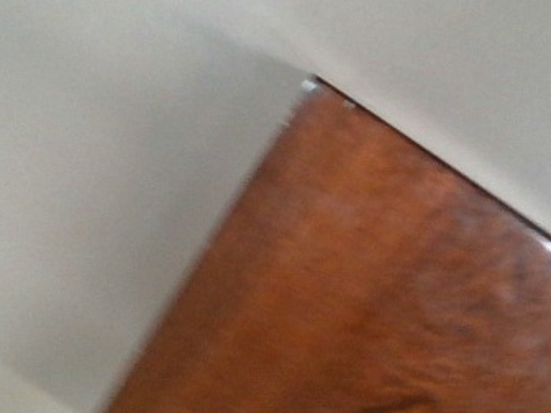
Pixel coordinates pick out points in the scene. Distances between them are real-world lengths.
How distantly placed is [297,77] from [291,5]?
0.198ft

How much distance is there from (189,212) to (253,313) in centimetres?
23.6

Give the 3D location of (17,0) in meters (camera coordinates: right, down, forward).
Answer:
(-0.232, -0.185, 0.589)

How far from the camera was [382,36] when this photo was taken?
0.539 m

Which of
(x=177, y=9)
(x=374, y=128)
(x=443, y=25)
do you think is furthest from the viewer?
(x=177, y=9)

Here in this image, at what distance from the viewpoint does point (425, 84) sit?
53.8cm

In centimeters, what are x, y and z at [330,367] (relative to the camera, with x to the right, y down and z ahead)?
(3.2, 9.4, 36.6)

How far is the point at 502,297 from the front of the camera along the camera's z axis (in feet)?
1.128

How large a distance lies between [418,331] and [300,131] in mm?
131

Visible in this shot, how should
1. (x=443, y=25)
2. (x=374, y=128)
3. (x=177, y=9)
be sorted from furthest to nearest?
(x=177, y=9) > (x=443, y=25) > (x=374, y=128)

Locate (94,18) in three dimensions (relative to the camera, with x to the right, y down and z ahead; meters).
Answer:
(-0.160, -0.166, 0.579)

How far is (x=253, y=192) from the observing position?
0.360m

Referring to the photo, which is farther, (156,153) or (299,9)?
(156,153)

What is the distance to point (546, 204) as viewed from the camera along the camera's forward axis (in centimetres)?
53.4

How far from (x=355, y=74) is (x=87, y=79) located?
24.1cm

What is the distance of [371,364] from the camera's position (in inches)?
14.25

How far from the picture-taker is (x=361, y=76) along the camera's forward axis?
0.546 meters

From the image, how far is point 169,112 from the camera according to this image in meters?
0.579

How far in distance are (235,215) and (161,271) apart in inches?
10.17

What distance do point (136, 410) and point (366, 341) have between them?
0.149 meters

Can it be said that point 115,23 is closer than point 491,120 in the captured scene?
No

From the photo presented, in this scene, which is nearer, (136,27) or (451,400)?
(451,400)

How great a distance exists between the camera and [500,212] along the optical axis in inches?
13.32
